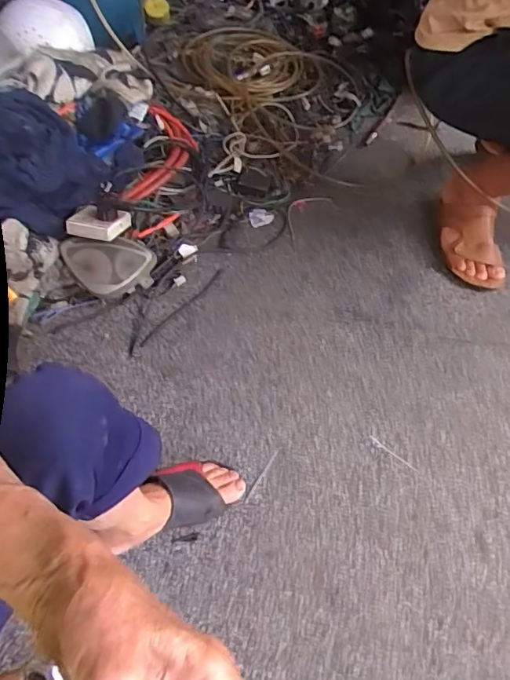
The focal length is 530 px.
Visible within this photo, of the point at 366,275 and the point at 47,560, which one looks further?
the point at 366,275

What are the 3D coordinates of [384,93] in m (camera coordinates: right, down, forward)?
(0.353, -0.670, 1.435)

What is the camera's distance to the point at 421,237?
110.4 centimetres

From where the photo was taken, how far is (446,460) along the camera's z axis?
83.6cm

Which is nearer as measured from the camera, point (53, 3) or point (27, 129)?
point (27, 129)

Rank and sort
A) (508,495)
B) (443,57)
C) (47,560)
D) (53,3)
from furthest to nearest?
(53,3) → (443,57) → (508,495) → (47,560)

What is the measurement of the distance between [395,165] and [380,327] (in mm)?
483

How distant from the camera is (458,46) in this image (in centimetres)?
87.8

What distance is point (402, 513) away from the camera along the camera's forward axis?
0.791 metres

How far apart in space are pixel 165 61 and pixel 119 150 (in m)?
0.517

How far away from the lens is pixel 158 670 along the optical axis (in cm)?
23.5

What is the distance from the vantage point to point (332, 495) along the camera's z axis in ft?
2.657

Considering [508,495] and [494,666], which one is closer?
[494,666]

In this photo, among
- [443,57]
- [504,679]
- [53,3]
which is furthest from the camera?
[53,3]

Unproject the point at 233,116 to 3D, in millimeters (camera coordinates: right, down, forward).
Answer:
(-52, -539, 1272)

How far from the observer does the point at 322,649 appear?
695mm

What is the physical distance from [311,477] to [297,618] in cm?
19.9

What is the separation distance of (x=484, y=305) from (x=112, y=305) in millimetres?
712

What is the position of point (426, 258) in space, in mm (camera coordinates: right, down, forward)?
(349, -165, 1073)

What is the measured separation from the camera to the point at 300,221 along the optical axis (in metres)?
1.140

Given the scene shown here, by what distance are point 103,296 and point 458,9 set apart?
0.790 m

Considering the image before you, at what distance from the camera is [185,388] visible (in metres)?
0.920

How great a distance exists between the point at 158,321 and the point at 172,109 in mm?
600
